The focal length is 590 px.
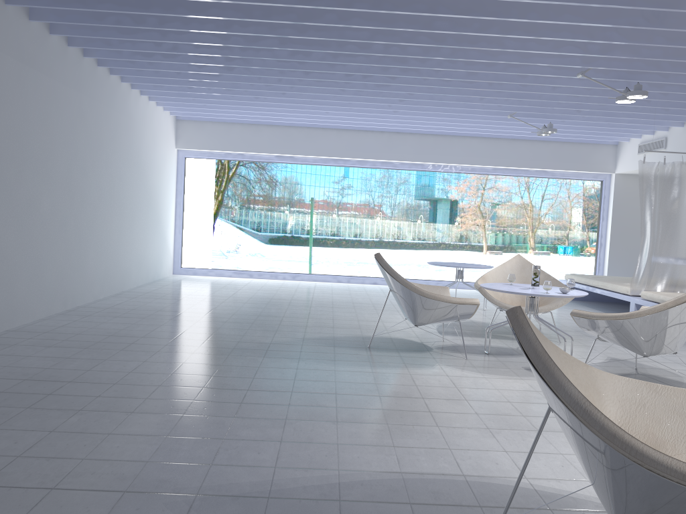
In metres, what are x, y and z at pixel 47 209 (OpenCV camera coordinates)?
(-2.59, -0.42, 5.20)

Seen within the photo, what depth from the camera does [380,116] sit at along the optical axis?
8.31 m

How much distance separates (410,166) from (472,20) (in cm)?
512

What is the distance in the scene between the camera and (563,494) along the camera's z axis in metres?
2.24

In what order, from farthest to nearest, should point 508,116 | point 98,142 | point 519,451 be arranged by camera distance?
point 508,116, point 98,142, point 519,451

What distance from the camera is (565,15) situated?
13.6 ft

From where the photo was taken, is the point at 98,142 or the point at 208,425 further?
the point at 98,142

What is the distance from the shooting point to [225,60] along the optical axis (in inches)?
229

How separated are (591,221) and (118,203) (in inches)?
337

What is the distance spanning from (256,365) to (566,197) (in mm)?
8977

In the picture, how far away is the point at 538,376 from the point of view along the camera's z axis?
1.59 metres

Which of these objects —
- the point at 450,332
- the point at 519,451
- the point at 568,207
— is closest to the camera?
the point at 519,451

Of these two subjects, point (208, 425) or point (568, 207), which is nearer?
point (208, 425)

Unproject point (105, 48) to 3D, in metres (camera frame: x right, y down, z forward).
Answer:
(-2.18, -1.91, 5.44)

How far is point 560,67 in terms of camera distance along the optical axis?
5546 millimetres

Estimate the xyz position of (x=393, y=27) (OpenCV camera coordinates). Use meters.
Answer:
(0.38, -1.72, 4.46)

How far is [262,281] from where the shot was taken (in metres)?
9.24

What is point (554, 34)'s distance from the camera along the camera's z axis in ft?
14.7

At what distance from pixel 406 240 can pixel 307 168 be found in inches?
90.9

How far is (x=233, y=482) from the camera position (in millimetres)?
2189

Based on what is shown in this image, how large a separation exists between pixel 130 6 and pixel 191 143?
4.99 m

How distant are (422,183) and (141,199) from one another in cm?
543

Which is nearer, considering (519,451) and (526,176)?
(519,451)
